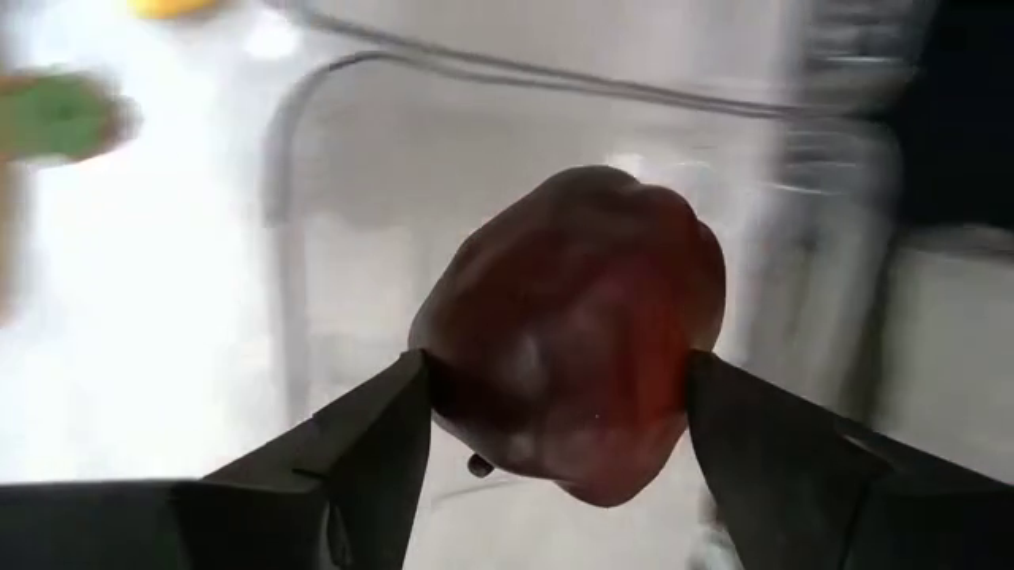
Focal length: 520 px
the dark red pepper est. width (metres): 0.052
